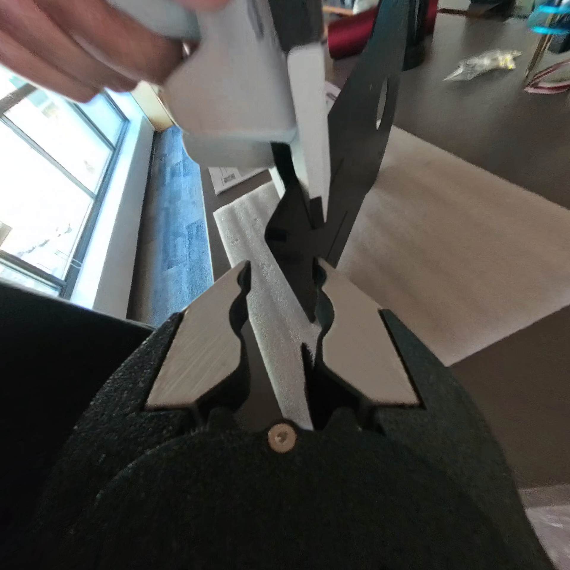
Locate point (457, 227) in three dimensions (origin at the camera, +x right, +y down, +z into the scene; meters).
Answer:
(0.160, -0.053, 0.221)

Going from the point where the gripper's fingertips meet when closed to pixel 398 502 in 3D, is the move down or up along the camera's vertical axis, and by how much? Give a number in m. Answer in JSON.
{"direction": "down", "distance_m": 0.054}

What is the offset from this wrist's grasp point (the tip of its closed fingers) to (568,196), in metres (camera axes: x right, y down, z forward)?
(0.243, -0.060, 0.053)

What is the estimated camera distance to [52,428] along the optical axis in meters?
0.135

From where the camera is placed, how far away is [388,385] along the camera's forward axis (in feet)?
0.217

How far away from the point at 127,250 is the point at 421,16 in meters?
2.452

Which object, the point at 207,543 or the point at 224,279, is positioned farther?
the point at 224,279

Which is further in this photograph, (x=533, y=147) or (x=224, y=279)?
(x=533, y=147)

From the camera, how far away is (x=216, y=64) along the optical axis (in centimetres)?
8.8

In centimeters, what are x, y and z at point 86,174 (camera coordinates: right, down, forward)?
(-213.3, -118.7, 257.4)

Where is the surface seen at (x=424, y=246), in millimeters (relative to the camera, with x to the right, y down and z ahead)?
(129, -35, 220)

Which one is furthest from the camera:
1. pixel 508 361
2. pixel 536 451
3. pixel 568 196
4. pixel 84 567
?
pixel 568 196

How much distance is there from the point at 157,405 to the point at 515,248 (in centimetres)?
26.5

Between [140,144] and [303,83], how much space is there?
4.405m

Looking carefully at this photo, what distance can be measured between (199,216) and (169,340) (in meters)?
2.546

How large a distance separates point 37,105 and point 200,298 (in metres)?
3.668

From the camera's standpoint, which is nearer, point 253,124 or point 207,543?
point 207,543

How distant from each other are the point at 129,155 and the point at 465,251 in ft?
13.008

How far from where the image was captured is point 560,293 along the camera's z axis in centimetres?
16.9

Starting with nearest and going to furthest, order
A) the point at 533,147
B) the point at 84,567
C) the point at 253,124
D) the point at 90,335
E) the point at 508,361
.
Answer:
the point at 84,567
the point at 253,124
the point at 508,361
the point at 90,335
the point at 533,147

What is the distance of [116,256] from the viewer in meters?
2.023

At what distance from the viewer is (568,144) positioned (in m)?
0.233

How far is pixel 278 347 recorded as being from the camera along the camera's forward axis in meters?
0.212

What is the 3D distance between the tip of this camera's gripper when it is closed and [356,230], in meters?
0.135

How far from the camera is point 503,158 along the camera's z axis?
0.248 metres

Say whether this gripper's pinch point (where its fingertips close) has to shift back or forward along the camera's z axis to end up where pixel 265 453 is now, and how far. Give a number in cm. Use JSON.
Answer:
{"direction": "back", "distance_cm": 10.3}

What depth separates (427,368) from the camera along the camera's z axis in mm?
71
